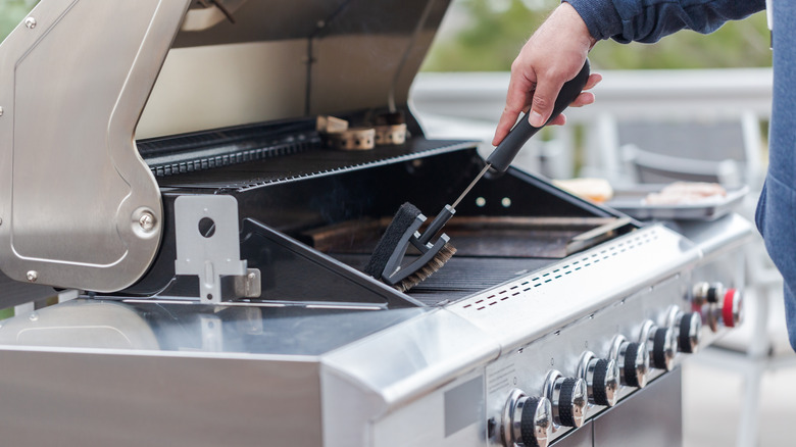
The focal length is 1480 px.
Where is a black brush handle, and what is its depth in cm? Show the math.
Pixel: (529, 130)
Edge pixels: (490, 164), (588, 71)
Span in the image = sqrt((588 - 490)**2 + (164 - 71)**2) = 135 px
True span ~ 17.2 cm
Distance from the camera = focal length * true span / span in the image = 1480 * 17.2 / 135 = 188.6 cm
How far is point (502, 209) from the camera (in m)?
2.266
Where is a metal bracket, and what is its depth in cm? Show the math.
Pixel: (209, 243)
Edge pixels: (198, 196), (220, 301)
Span in the image = sqrt((220 - 198)**2 + (301 - 196)**2) = 107 px
True span ~ 12.7 cm
Distance from the camera = focal length * true span / span in the image = 1480 * 12.7 / 107 = 175.7 cm
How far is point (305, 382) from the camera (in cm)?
156.1
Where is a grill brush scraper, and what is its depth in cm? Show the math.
Pixel: (415, 218)
Edge pixels: (381, 278), (587, 59)
Span in the image = sqrt((587 - 381)**2 + (278 - 59)**2) = 301 px
True span ~ 36.6 cm
Distance from the camera = focal length * true span / span in the image = 1480 * 36.6 / 301 = 180.0 cm
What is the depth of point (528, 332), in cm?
172.2
